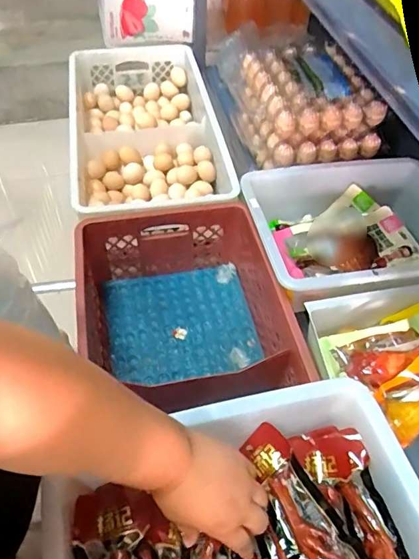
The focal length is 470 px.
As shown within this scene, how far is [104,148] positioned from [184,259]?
0.370 metres

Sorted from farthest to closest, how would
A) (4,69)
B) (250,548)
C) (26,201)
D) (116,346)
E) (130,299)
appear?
(26,201) > (4,69) > (130,299) > (116,346) > (250,548)

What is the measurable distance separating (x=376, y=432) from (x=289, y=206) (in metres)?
0.529

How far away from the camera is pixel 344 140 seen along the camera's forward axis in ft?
3.171

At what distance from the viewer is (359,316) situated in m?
0.723

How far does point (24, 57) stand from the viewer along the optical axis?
1.352m

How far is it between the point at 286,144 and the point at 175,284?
36.2cm

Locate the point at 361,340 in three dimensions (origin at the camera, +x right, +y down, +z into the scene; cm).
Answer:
(21.8, 8.7, 67.7)

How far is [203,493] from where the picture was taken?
16.02 inches

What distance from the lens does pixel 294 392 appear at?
0.525 m

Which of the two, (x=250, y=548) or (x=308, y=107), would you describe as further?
(x=308, y=107)

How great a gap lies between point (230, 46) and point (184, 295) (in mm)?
776

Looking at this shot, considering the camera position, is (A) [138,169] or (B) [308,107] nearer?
(B) [308,107]

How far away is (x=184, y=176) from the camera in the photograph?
110.8cm

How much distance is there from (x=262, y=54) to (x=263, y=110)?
0.131m

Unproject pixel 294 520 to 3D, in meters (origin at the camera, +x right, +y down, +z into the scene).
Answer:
(0.089, 0.251, 0.482)

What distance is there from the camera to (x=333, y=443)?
534 millimetres

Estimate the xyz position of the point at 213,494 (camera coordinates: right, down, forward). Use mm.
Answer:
(4, 192, 412)

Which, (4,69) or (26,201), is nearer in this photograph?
(4,69)

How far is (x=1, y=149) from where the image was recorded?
1438 mm

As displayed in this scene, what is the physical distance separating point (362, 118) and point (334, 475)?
69.3 centimetres

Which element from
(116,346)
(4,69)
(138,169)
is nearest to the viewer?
(116,346)

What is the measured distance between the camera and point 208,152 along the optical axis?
1.129 meters
